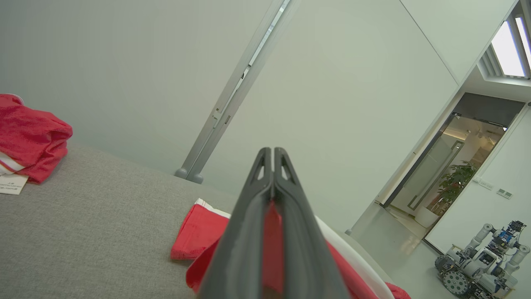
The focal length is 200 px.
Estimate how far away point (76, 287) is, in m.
0.19
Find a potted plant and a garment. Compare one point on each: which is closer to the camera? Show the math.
Potted plant: pixel (456, 179), depth ~ 358.9 cm
Garment: pixel (205, 222), depth ~ 35.2 cm
Comparison: 35.2 < 358.9
Answer: garment
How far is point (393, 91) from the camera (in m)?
0.92
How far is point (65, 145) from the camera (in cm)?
30.4
